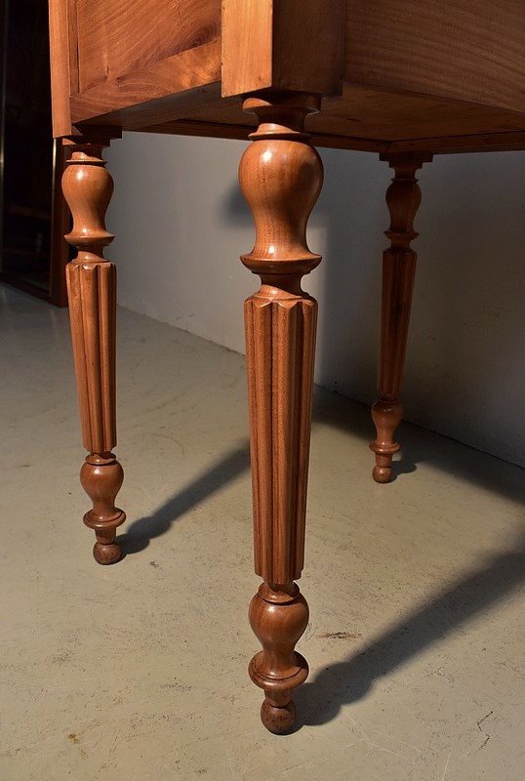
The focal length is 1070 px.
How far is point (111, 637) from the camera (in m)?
1.156
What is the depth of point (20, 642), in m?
1.143
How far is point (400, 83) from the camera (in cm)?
90.4
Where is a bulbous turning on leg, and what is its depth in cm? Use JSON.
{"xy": [277, 651], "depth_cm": 99.3}
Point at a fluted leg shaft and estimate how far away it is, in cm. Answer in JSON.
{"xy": [278, 388], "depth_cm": 91.4}
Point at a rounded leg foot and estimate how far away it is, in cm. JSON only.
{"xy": [385, 437], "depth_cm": 157.7}
